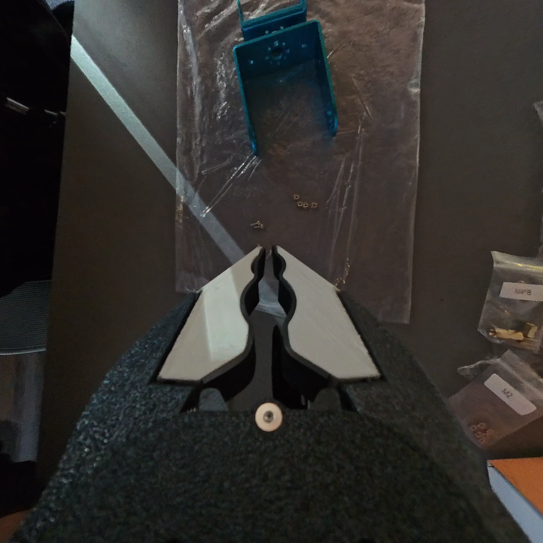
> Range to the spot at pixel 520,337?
148 mm
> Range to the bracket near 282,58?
159 mm
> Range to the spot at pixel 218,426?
50 mm
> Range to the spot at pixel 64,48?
240 mm
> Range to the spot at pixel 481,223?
152 mm
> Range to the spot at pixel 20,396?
1082 mm
